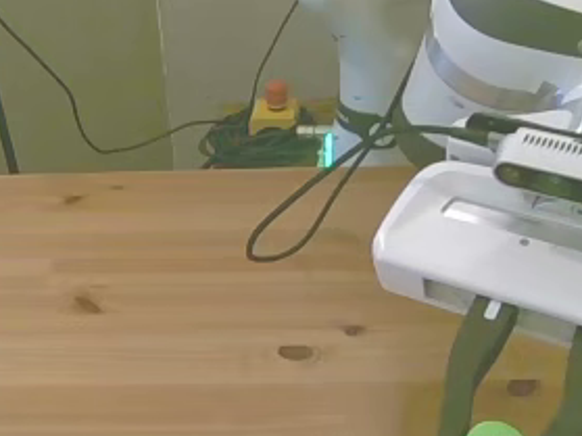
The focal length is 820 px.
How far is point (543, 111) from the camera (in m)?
0.48
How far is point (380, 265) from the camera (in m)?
0.46
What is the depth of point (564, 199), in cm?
42.8
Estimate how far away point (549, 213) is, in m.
0.44
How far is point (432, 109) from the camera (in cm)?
52.8
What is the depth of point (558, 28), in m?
0.45
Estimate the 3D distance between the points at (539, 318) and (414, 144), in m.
0.18
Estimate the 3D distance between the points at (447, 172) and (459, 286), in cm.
7.1
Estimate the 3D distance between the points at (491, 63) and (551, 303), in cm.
14.8
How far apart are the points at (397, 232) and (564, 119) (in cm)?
11.0
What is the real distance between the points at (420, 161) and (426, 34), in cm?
9.5
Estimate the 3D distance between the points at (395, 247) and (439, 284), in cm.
3.3
